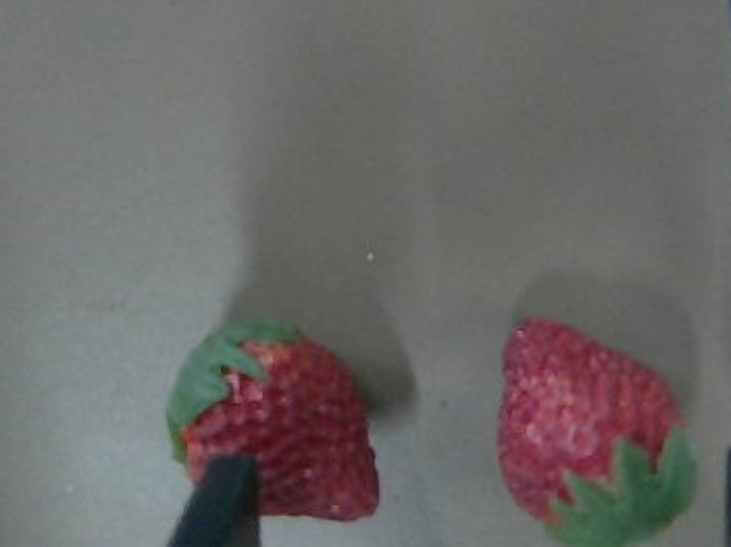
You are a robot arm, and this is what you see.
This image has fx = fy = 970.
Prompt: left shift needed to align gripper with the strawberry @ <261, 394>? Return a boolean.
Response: true

